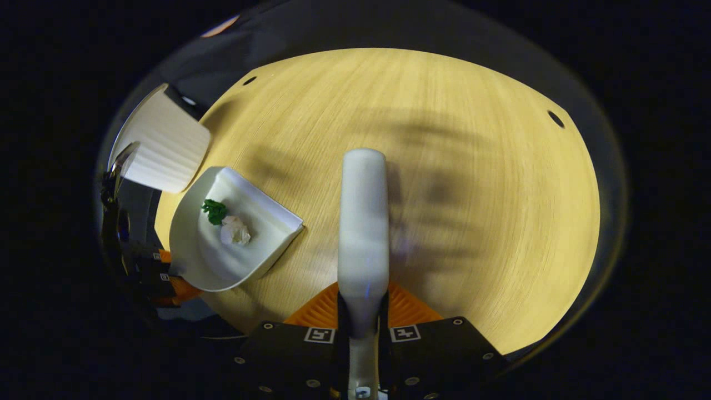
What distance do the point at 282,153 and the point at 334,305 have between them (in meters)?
0.197

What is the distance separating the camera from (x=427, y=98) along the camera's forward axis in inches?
7.50

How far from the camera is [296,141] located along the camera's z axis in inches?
8.00

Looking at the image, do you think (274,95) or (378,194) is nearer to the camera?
(378,194)

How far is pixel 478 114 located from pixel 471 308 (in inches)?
10.71

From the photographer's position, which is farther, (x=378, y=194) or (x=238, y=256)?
(x=238, y=256)

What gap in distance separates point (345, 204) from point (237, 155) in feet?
0.725

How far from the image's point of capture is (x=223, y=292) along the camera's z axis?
17.5 centimetres

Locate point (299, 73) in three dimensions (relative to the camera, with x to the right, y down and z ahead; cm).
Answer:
(-11.4, -29.5, 24.9)

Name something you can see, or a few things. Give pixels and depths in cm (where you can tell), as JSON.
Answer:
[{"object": "broom handle", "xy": [363, 222], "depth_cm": 11.2}, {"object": "bin", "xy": [163, 145]}, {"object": "dustpan", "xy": [228, 261], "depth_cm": 18.0}]

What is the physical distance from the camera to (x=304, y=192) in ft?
0.605

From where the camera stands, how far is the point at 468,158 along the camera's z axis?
0.539 feet

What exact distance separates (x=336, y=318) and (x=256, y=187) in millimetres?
186

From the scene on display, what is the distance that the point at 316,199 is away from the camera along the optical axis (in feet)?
0.591

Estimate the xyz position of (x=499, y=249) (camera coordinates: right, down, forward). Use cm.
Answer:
(14.8, 5.3, 13.6)

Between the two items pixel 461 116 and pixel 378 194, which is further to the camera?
pixel 461 116

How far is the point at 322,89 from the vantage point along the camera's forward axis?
22.2 centimetres

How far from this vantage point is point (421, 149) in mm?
175
